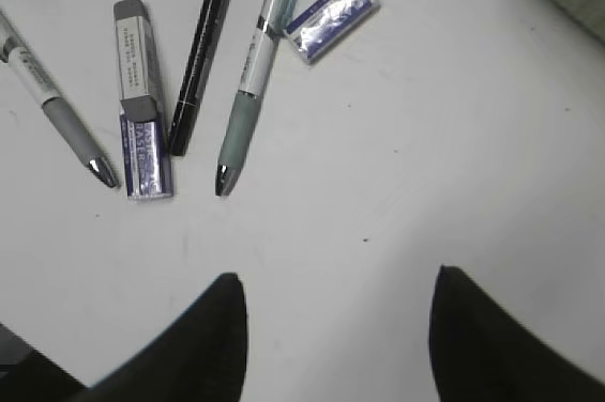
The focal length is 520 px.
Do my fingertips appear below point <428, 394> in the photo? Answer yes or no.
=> No.
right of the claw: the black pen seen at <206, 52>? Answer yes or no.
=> No.
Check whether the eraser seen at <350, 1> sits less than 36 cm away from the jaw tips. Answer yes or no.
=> Yes.
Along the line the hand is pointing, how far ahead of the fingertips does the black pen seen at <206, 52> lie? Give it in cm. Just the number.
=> 17.8
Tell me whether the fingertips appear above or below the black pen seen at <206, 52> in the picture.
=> Below.
